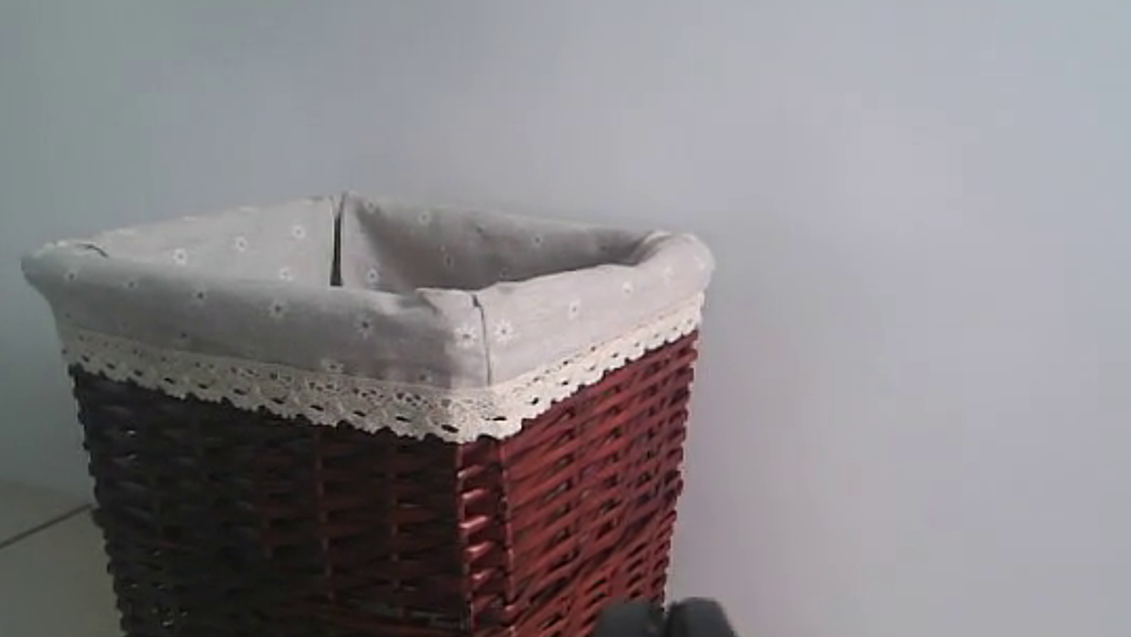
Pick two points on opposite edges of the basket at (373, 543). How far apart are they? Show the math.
True span ≈ 33.0 cm
Edges: (115, 580), (679, 484)
Span in pixels = √((679 - 115)² + (580 - 484)²) = 572 px
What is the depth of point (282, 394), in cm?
48.0
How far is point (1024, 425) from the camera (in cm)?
65.1
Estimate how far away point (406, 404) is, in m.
0.451
